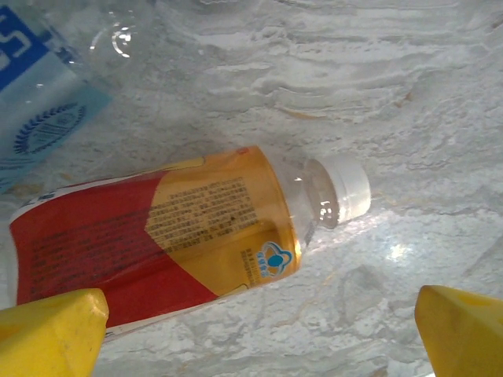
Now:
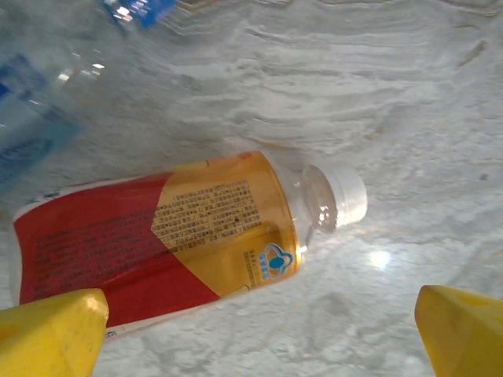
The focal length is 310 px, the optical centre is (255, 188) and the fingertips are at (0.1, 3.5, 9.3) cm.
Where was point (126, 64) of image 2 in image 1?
[153, 35]
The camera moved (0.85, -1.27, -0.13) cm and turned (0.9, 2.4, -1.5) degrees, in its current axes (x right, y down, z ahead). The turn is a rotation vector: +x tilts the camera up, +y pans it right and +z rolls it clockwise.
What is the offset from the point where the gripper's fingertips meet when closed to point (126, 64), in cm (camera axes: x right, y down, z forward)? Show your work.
Match in image 1: (153, 35)
Lens distortion: small
Without the rotation = (153, 35) rotated by (-0.9, -2.4, 1.5) degrees = (143, 36)
Disparity in y = 36 − 64 = -28 px
Pixels from centre = 36 − 188 = -152 px
Depth = (focal length × move down − pixels from centre × move ahead) ÷ disparity = (310 × (-1.27) − (-152) × (-0.13)) ÷ (-28) = (-393.7 − 19.76) ÷ (-28) = -413.46 ÷ (-28) = 14.8 cm
Right of the camera = (x − centre x) × depth ÷ focal length = (126 − 255) × 14.8 ÷ 310 = -6.2 cm
Down from the camera = (y − centre y) × depth ÷ focal length = (64 − 188) × 14.8 ÷ 310 = -5.9 cm
Offset = (right, down, depth) − fingertips = (-6.2, -5.9, 14.8) − (0.1, 3.5, 9.3) = (-6.3, -9.4, 5.5) cm
Between the fingers? no
